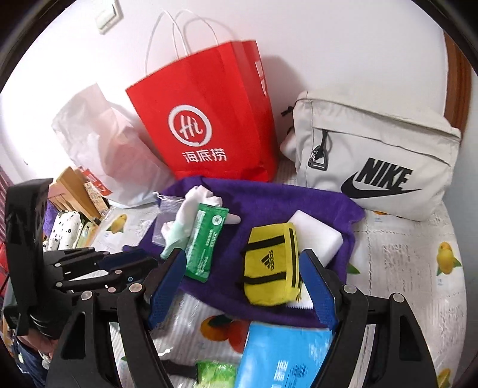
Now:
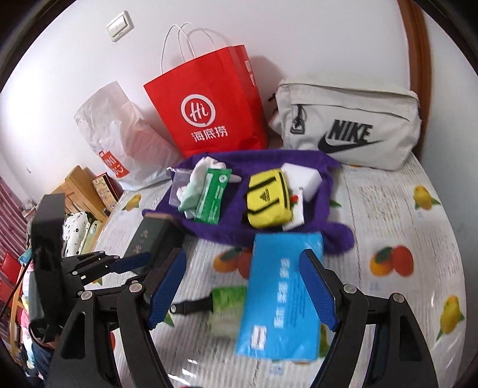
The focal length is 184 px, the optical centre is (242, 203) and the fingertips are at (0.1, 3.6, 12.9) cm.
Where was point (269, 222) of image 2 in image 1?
[269, 302]
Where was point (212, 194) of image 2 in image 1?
[203, 239]
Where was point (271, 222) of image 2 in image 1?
[273, 303]
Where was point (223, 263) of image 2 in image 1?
[211, 329]
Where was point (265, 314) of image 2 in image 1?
out of view
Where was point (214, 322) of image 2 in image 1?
out of view
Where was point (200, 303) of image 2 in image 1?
[184, 369]
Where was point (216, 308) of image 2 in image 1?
[201, 380]
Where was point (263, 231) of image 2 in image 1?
[261, 310]
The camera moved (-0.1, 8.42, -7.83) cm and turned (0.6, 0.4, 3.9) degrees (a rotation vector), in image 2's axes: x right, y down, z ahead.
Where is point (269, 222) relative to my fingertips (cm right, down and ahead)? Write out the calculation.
In image 1: (269, 302)
Lens distortion: too large to triangulate
Estimated depth: about 26.0 cm
Right of the camera: about 3.7 cm
Down from the camera: about 2.8 cm
From the fingertips = (right, down, depth) - fingertips = (3.7, 2.8, 26.0) - (0.1, 3.6, 12.9) = (3.6, -0.8, 13.1) cm
Between the fingers? no
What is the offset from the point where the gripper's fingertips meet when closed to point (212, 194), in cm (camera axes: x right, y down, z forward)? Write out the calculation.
In image 1: (203, 239)
Lens distortion: small
Corrected for the turn = (203, 239) rotated by (-0.6, -0.4, -3.9) degrees = (204, 244)
Shift in y = 244 - 194 = 50 px
Pixels from centre = 244 - 203 = 41 px
Depth = (focal length * move down - pixels from centre * move ahead) / shift = (184 * 8.42 - 41 * (-7.83)) / 50 = (1549.28 - (-321.03)) / 50 = 1870.31 / 50 = 37.4 cm
Right of the camera = (x - centre x) * depth / focal length = (212 - 242) * 37.4 / 184 = -6.1 cm
Down from the camera = (y - centre y) * depth / focal length = (194 - 203) * 37.4 / 184 = -1.8 cm
From the fingertips = (right, down, depth) - fingertips = (-6.1, -1.8, 37.4) - (0.1, 3.6, 12.9) = (-6.2, -5.4, 24.5) cm
Between the fingers? no
